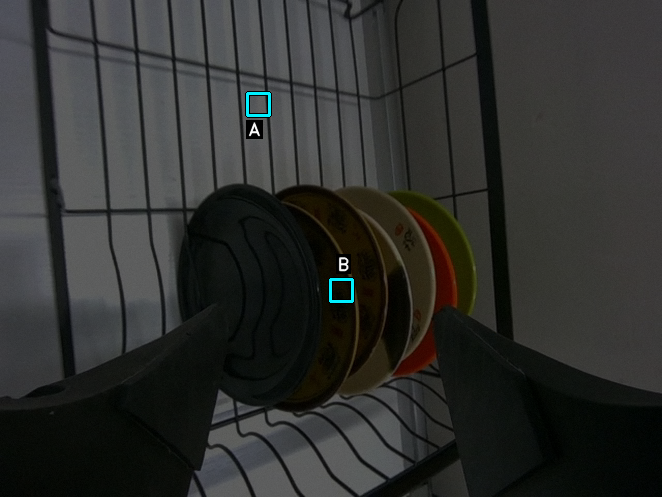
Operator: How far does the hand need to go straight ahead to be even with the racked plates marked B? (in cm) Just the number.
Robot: 7.6
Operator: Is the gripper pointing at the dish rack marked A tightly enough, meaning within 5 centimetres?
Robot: no
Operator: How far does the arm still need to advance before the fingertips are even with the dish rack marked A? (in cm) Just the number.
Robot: 26.5
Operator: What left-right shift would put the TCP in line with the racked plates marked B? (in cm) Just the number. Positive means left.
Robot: -0.6
